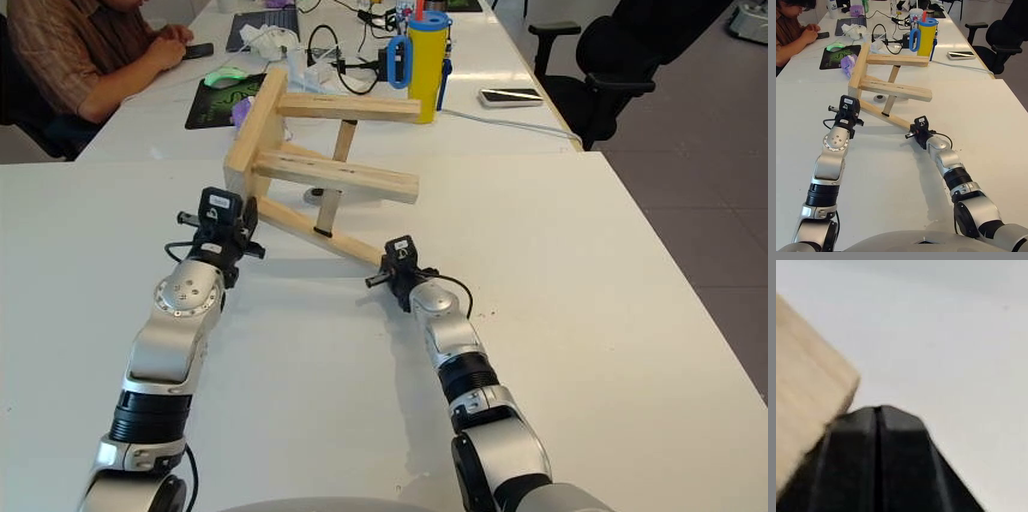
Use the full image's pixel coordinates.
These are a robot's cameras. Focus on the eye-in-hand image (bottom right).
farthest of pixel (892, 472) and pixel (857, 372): Pixel (857, 372).
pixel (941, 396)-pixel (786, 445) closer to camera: Pixel (786, 445).
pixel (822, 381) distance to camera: 0.092 meters.
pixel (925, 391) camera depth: 0.105 meters.
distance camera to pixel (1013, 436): 0.099 meters.
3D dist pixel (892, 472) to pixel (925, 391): 0.041 meters.
